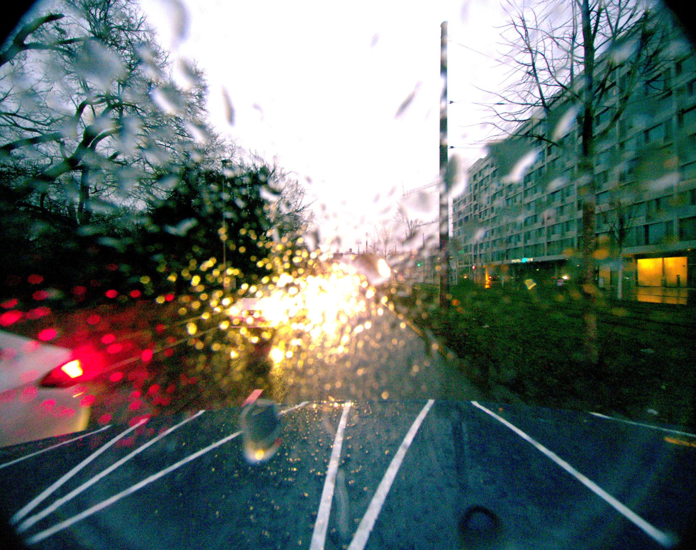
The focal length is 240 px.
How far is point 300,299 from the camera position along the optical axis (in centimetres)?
953

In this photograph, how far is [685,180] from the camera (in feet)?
85.0

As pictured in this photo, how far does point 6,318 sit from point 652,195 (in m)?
50.4

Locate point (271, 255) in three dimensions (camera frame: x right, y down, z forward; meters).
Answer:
(-8.96, -2.55, 28.16)

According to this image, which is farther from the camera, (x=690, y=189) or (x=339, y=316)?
(x=690, y=189)

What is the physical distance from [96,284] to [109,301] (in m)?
0.67

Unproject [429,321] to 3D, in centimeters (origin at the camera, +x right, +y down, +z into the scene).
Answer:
(264, 143, 807)

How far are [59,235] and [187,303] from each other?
13.3 meters

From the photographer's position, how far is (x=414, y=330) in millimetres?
6926

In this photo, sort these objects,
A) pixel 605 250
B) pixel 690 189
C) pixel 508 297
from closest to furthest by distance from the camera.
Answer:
pixel 508 297
pixel 690 189
pixel 605 250

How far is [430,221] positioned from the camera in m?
12.9

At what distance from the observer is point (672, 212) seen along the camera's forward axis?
26578 millimetres

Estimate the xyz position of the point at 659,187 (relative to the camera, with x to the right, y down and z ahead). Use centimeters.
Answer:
(3543, -1030, 2791)

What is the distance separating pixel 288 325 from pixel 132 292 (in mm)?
7117

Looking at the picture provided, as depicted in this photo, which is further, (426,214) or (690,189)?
(690,189)

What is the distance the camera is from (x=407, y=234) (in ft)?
44.9

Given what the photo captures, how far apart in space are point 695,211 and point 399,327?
38593 mm

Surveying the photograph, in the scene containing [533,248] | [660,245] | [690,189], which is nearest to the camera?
[690,189]

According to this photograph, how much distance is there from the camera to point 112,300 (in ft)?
28.3

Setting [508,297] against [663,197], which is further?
[663,197]

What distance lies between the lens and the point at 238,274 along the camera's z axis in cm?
1848

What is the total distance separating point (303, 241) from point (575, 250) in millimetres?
42762

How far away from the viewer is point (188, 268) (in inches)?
520
